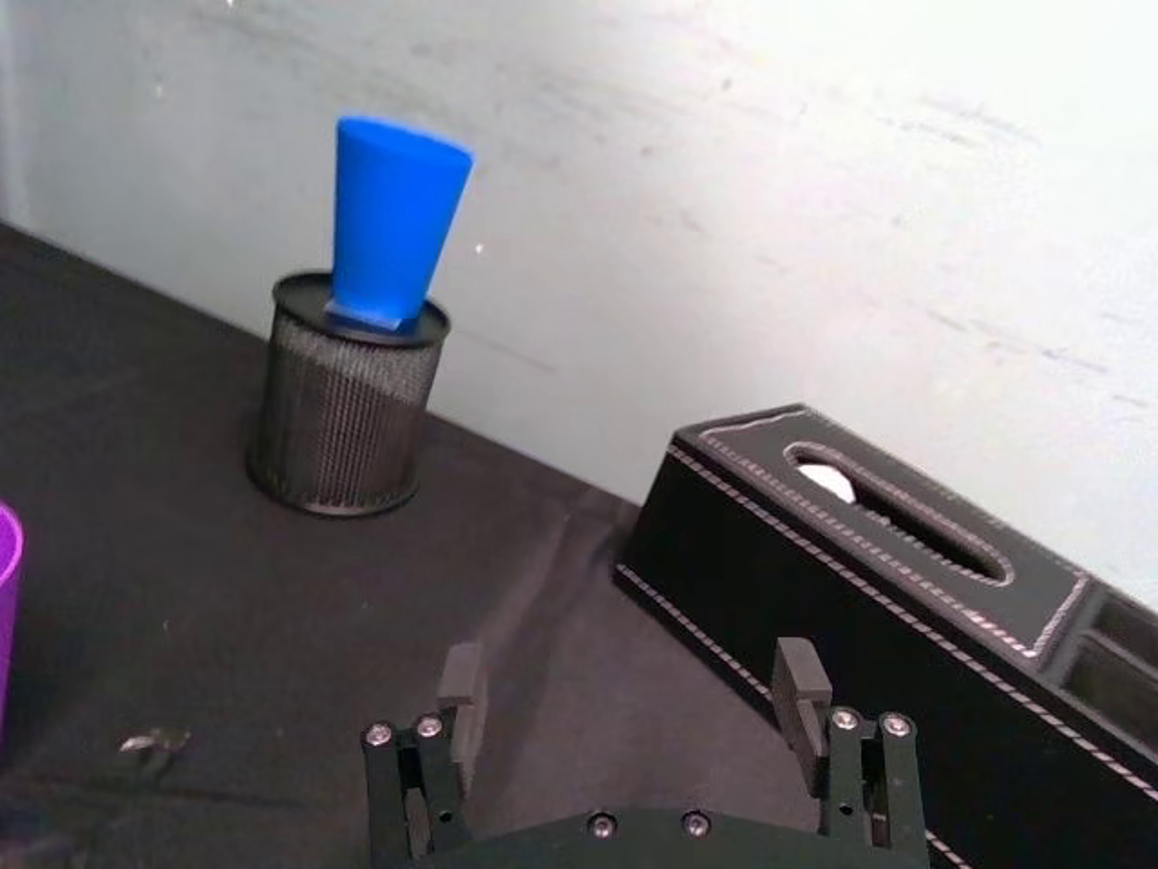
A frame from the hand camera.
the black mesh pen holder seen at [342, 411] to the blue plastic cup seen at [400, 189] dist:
4.1 in
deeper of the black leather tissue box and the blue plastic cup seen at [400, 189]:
The blue plastic cup
